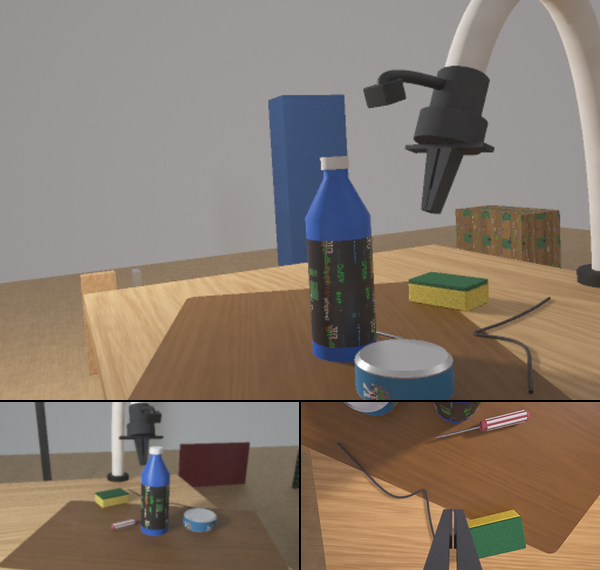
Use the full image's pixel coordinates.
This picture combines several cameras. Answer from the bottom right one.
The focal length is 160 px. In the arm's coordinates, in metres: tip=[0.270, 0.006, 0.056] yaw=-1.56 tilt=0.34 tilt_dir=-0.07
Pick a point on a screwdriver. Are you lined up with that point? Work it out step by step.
Screwdriver: at (496, 422)
Where the gripper would land: (451, 479)
Offset right in the image ≈ 0.067 m
Offset up in the image ≈ 0.088 m
Image right, in the arm's axes = (cos(yaw), sin(yaw)) = (cos(-1.56), sin(-1.56)) = (0.011, -1.000)
Image up, in the arm's axes = (-sin(yaw), cos(yaw)) = (1.000, 0.011)
Move = offset right × image right + offset up × image up = 0.067 × (0.011, -1.000) + 0.088 × (1.000, 0.011) = (0.089, -0.066) m
Goal = tip + move = (0.270, 0.006) + (0.089, -0.066) = (0.359, -0.060) m
Distance to move = √(0.089² + (-0.066)²) = 0.111 m
Lined up (within 0.02 m)? 0.111 ≥ 0.02, so no
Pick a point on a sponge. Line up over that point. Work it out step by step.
Sponge: at (497, 533)
Where the gripper would land: (451, 479)
Offset right in the image ≈ 0.076 m
Offset up in the image ≈ -0.084 m
Image right, in the arm's axes = (cos(yaw), sin(yaw)) = (cos(-1.56), sin(-1.56)) = (0.011, -1.000)
Image up, in the arm's axes = (-sin(yaw), cos(yaw)) = (1.000, 0.011)
Move = offset right × image right + offset up × image up = 0.076 × (0.011, -1.000) + (-0.084) × (1.000, 0.011) = (-0.083, -0.077) m
Goal = tip + move = (0.270, 0.006) + (-0.083, -0.077) = (0.187, -0.071) m
Distance to move = √((-0.083)² + (-0.077)²) = 0.113 m
Lined up to begin with (within 0.02 m)? 0.113 ≥ 0.02, so no
